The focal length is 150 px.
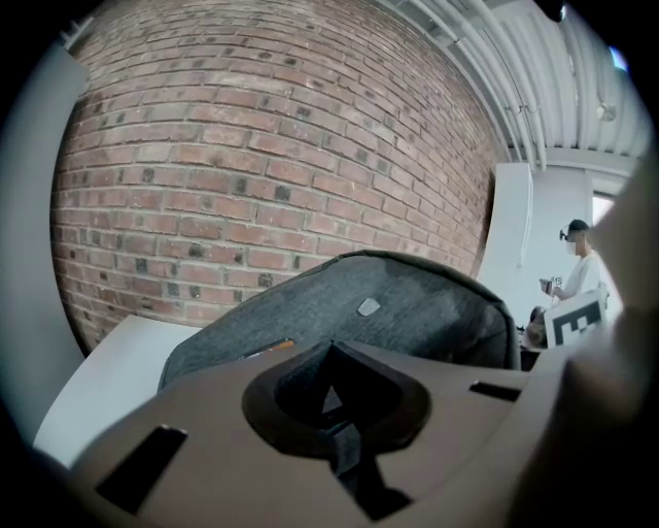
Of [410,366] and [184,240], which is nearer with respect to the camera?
[410,366]

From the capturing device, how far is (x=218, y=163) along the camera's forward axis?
11.30 inches

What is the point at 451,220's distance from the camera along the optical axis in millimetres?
662

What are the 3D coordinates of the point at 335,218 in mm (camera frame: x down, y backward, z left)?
(-130, -437, -18)

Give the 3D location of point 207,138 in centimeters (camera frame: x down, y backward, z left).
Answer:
(-30.0, -25.5, 29.2)

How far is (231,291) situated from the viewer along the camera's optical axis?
15.08 inches

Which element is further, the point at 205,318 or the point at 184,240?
the point at 205,318

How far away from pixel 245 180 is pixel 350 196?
28.7 cm

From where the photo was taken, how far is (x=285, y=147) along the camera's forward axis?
334mm

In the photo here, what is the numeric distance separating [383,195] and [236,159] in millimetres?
440

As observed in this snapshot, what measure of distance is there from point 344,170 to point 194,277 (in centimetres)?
50.8

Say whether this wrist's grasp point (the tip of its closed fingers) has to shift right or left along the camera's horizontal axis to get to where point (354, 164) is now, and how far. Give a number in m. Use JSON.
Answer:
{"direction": "right", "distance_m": 0.068}

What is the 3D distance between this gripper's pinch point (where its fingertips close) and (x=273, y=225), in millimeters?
344

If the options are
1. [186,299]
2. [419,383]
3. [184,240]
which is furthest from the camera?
[186,299]

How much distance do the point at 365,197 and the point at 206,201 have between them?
0.44 m

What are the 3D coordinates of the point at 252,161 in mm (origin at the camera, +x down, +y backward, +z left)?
(-248, -316, 185)

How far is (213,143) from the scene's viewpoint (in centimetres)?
26.6

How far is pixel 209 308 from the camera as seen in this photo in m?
0.37

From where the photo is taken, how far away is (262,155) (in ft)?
1.05

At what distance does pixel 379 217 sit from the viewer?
0.49m

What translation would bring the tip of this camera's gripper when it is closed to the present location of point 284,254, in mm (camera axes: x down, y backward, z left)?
(-78, -302, 128)

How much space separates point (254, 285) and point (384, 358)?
0.41 metres

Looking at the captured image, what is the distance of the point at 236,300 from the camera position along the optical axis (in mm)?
395

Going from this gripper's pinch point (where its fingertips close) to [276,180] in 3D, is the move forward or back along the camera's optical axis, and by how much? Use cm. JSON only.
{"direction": "forward", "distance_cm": 24.2}

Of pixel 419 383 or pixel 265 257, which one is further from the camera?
pixel 265 257

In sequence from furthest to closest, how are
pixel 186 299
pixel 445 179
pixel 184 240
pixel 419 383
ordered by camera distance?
pixel 445 179 → pixel 186 299 → pixel 184 240 → pixel 419 383

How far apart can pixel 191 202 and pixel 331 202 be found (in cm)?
36.3
